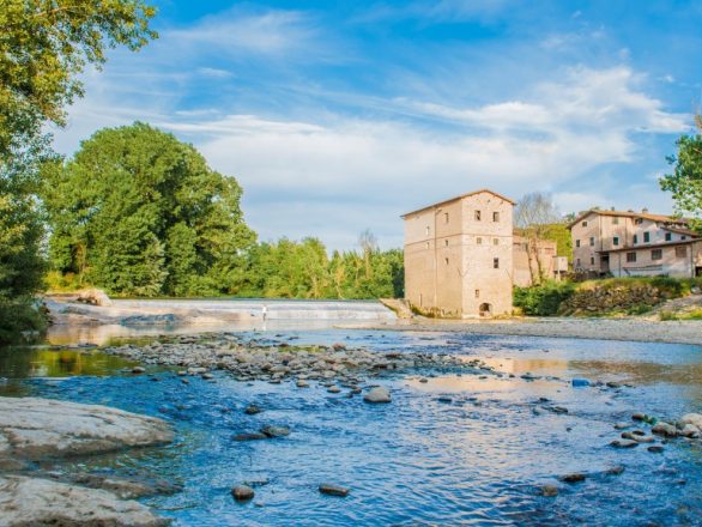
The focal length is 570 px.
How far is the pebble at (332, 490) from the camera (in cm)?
476.6
